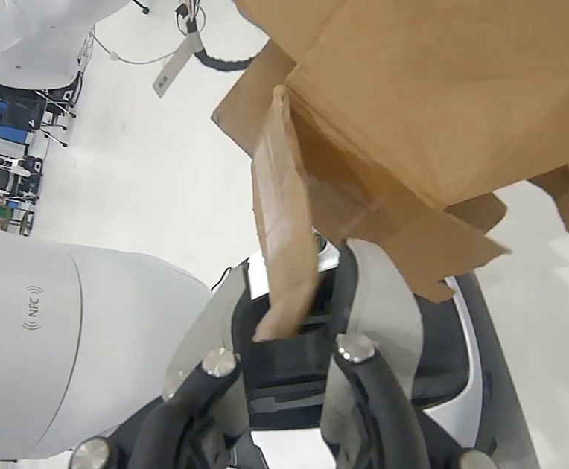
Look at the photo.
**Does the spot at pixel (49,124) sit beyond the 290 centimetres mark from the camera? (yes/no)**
yes

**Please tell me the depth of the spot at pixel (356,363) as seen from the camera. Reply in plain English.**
The spot at pixel (356,363) lies at roughly 8 centimetres from the camera.

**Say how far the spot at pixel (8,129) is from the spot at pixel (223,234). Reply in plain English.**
Measured in 3D, the distance from the spot at pixel (8,129) to the spot at pixel (223,234) is 405 centimetres.

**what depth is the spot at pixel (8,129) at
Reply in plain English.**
Looking through the camera, the spot at pixel (8,129) is about 408 centimetres away.

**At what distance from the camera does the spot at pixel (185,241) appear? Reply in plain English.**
From where the picture was taken, the spot at pixel (185,241) is about 183 centimetres away.

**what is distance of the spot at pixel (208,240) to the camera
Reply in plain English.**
The distance between the camera and the spot at pixel (208,240) comes out to 169 centimetres.

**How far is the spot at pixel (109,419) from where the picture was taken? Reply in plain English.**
From the viewpoint of this photo, the spot at pixel (109,419) is 31 centimetres away.

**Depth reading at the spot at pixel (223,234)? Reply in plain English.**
Seen from the camera, the spot at pixel (223,234) lies at a depth of 163 centimetres.

